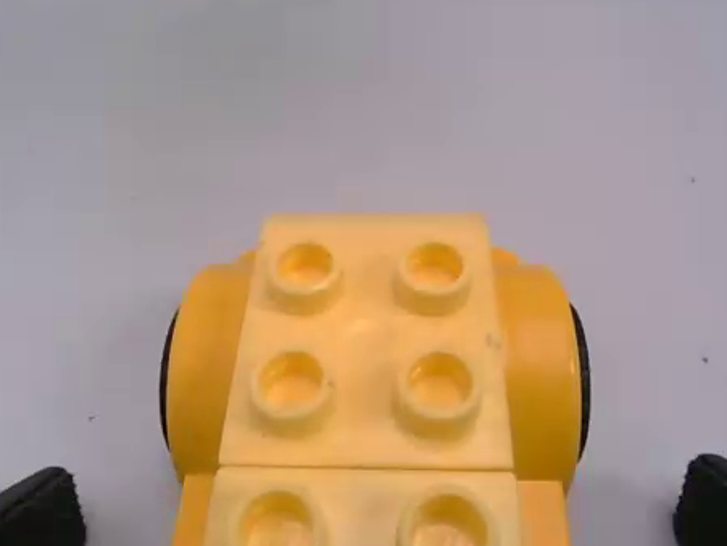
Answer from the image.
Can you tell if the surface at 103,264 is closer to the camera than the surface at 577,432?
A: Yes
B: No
B
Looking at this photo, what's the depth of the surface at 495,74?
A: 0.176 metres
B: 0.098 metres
A
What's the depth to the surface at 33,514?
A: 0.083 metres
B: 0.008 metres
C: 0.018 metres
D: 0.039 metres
A
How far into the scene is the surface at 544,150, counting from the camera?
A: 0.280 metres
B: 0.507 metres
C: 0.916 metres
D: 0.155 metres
D
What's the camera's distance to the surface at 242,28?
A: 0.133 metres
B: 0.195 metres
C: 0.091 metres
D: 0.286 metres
B
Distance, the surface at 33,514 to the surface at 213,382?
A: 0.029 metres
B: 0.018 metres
A
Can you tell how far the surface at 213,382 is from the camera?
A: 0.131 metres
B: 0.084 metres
B
